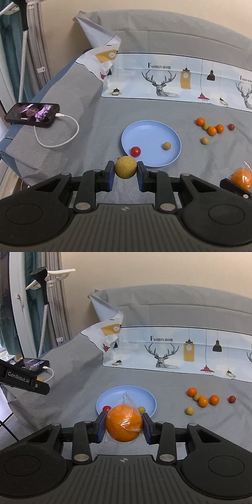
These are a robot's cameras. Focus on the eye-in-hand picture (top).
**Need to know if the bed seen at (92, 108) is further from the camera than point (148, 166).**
yes

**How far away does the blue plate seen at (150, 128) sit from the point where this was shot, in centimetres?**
about 52.3 cm

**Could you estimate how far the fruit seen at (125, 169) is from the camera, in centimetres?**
about 12.7 cm

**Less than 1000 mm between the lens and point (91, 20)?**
yes

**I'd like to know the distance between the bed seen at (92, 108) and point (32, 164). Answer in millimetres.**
about 322 mm

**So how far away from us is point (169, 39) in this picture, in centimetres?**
about 63.8 cm

